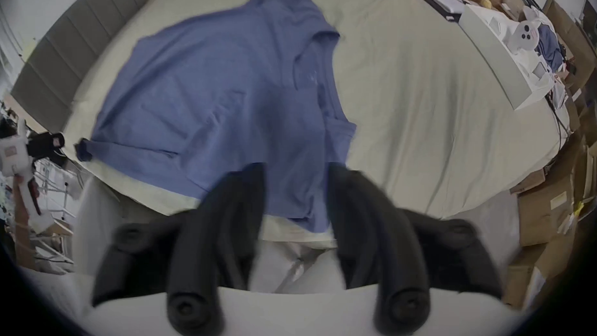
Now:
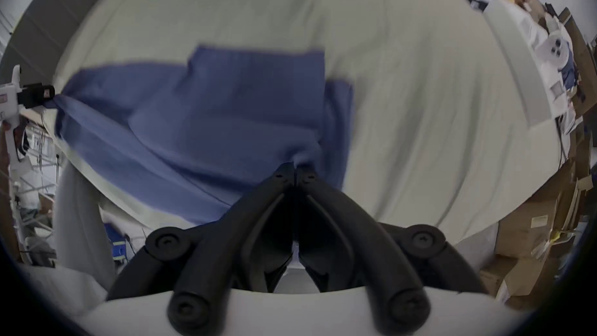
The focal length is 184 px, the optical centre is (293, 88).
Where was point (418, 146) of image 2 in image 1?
[406, 133]
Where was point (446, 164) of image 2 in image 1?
[434, 145]
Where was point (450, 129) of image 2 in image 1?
[433, 118]
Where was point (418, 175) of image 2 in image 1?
[410, 154]
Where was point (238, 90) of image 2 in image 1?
[265, 104]
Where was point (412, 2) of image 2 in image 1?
[393, 26]
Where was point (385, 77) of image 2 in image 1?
[374, 86]
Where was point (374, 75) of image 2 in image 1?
[366, 85]
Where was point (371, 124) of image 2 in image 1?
[367, 120]
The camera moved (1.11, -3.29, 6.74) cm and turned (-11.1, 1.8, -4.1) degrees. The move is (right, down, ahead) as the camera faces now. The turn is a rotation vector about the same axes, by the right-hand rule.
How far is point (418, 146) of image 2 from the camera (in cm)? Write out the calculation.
In image 1: (406, 133)
Lens distortion: too large to triangulate
Depth ≈ 15.9 cm
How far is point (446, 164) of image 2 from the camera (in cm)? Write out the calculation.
In image 1: (434, 145)
Lens distortion: too large to triangulate
Depth ≈ 14.5 cm
